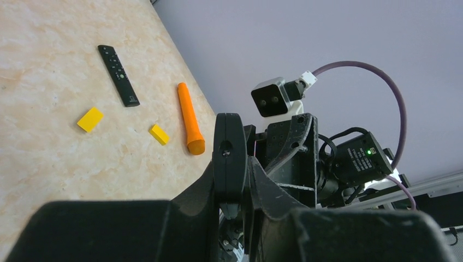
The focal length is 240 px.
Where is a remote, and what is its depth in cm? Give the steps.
Location: (106, 50)
Edges: (104, 45), (132, 106)
Apparent span = √((132 − 104)² + (106 − 45)²) = 67 px
Actual span ≈ 15.2 cm
Distance = focal length × actual span ÷ apparent span = 240 × 15.2 ÷ 67 = 54.4 cm
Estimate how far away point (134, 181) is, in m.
0.467
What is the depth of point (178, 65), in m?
0.798
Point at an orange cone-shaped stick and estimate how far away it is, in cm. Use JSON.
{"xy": [195, 139], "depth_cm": 63.3}
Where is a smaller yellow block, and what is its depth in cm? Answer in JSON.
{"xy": [87, 123], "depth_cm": 41.9}
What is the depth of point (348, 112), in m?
0.777
